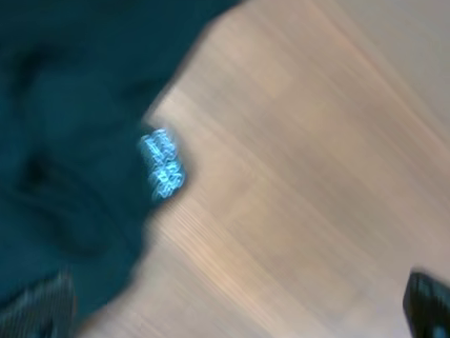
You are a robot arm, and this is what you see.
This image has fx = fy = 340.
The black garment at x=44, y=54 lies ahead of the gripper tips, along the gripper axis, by 21.2 centimeters.
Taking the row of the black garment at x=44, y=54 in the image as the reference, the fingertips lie below it.
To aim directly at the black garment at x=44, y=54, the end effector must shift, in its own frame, up.
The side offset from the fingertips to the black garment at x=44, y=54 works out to 15.8 centimeters to the left.
